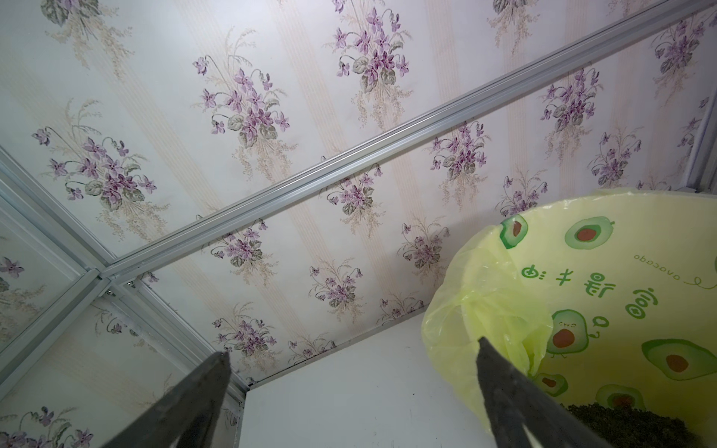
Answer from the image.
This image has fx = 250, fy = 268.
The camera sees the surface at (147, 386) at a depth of 42.8 centimetres.
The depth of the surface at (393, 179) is 47.7 centimetres.
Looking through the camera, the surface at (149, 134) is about 35.5 centimetres away.
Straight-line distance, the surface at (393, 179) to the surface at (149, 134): 38.5 centimetres.
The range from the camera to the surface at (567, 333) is 32.5 centimetres.
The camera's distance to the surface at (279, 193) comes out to 41.1 centimetres.
